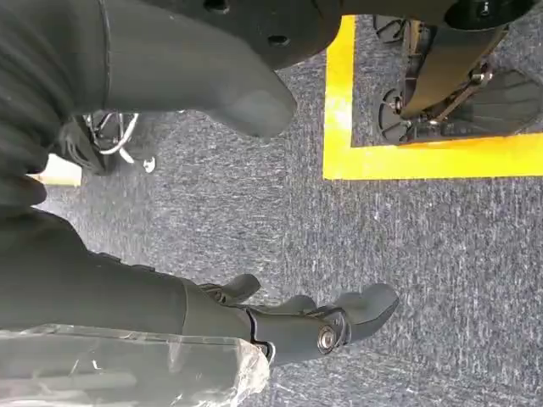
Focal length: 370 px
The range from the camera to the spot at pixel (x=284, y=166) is 76.9 cm.
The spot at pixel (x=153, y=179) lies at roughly 105.6 cm from the camera.
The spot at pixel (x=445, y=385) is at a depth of 55.5 cm.
